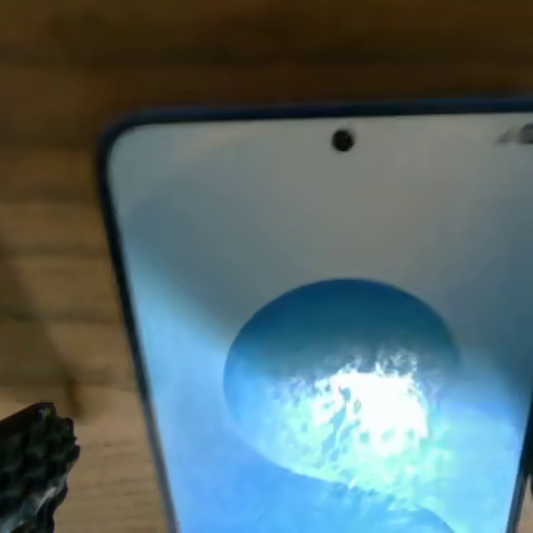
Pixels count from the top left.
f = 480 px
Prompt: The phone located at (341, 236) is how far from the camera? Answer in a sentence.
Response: The range from the camera to the phone is 0.081 m.

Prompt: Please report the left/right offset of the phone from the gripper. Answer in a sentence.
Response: The lateral offset of the phone from the gripper fingertips is 0.007 m right.

